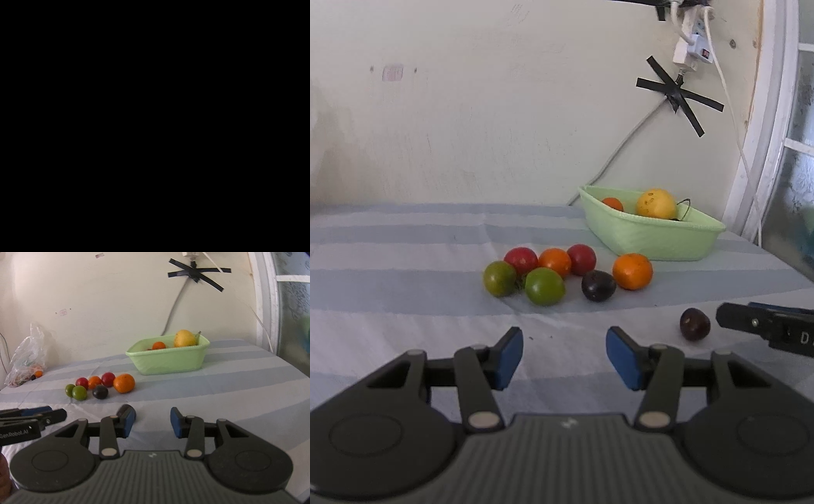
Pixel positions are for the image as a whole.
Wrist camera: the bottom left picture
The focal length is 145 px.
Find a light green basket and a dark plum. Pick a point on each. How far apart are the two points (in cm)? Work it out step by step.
Light green basket: at (170, 362), depth ≈ 27.0 cm
Dark plum: at (100, 391), depth ≈ 23.5 cm
Offset in the image plane ≈ 13.4 cm
Depth offset = 27.0 - 23.5 = 3.5 cm
Total distance = √(offset in the image plane² + depth offset²) = √(13.4² + 3.5²) = 13.8 cm
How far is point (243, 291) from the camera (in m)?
0.378
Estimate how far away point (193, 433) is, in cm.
7.3
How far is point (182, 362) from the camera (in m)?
0.268
